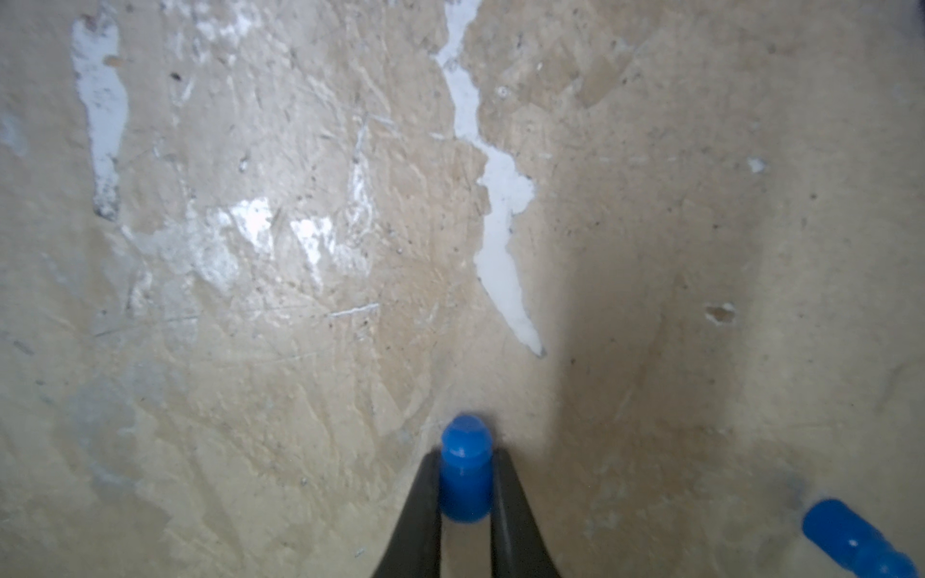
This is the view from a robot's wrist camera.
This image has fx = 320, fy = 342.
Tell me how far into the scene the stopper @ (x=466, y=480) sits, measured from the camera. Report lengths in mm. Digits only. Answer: 85
